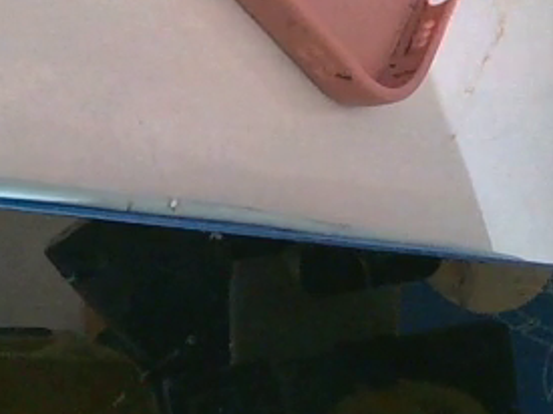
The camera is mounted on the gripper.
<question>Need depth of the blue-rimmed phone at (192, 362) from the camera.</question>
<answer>0.113 metres</answer>
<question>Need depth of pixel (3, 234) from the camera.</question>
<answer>0.095 metres</answer>
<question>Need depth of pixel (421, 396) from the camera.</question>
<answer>0.149 metres</answer>
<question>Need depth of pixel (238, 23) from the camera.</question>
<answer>0.129 metres</answer>
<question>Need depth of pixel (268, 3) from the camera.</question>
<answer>0.127 metres</answer>
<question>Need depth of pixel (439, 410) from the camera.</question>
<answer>0.152 metres</answer>
